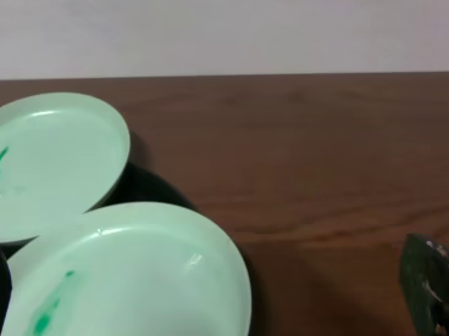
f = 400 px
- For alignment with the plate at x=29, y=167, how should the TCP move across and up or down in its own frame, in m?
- 0.160 meters to the left, 0.121 meters down
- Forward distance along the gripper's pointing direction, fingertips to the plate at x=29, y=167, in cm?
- Approx. 26.1 centimeters
